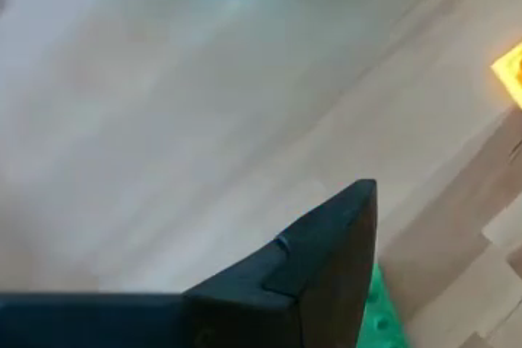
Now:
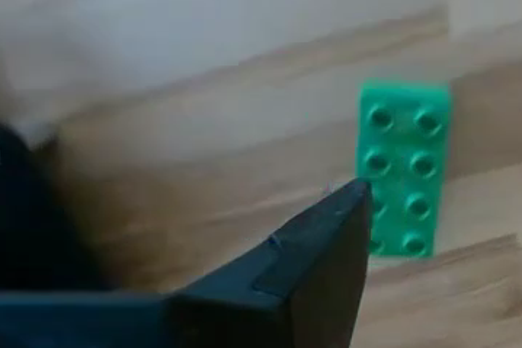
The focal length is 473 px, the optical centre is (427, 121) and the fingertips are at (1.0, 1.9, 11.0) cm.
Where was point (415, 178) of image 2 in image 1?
[381, 334]
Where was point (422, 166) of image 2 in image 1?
[382, 325]
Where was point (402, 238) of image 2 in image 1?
out of view
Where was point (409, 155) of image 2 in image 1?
[371, 321]
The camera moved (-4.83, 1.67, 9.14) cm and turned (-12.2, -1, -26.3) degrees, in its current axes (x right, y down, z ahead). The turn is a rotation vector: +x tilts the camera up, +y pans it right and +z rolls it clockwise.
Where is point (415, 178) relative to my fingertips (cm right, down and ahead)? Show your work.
In image 1: (381, 334)
Lens distortion: small
With the camera's turn undone = (381, 334) rotated by (12.2, 1, 26.3) degrees = (330, 188)
Disparity in x = 330 - 415 = -85 px
Pixels from centre = 330 - 427 = -97 px
Depth = (focal length · move right - pixels from centre · move ahead) / disparity = (473 · (-4.83) - (-97) · 9.14) / (-85) = (-2284.59 - (-886.58)) / (-85) = -1398.01 / (-85) = 16.4 cm
Right of the camera = (x - centre x) · depth / focal length = (415 - 427) · 16.4 / 473 = -0.4 cm
Down from the camera = (y - centre y) · depth / focal length = (178 - 121) · 16.4 / 473 = 2.0 cm
From the fingertips = (right, down, depth) - fingertips = (-0.4, 2.0, 16.4) - (1.0, 1.9, 11.0) = (-1.4, 0.1, 5.4) cm
Would the fingertips close on that exact spot? no
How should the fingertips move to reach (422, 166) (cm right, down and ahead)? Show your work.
In image 1: (382, 325)
Lens distortion: small
With the camera's turn undone = (382, 325) rotated by (12.2, 1, 26.3) degrees = (334, 181)
Disparity in x = 334 - 422 = -88 px
Pixels from centre = 334 - 427 = -93 px
Depth = (focal length · move right - pixels from centre · move ahead) / disparity = (473 · (-4.83) - (-93) · 9.14) / (-88) = (-2284.59 - (-850.02)) / (-88) = -1434.57 / (-88) = 16.3 cm
Right of the camera = (x - centre x) · depth / focal length = (422 - 427) · 16.3 / 473 = -0.2 cm
Down from the camera = (y - centre y) · depth / focal length = (166 - 121) · 16.3 / 473 = 1.6 cm
From the fingertips = (right, down, depth) - fingertips = (-0.2, 1.6, 16.3) - (1.0, 1.9, 11.0) = (-1.2, -0.3, 5.3) cm
Would the fingertips close on that exact spot? no
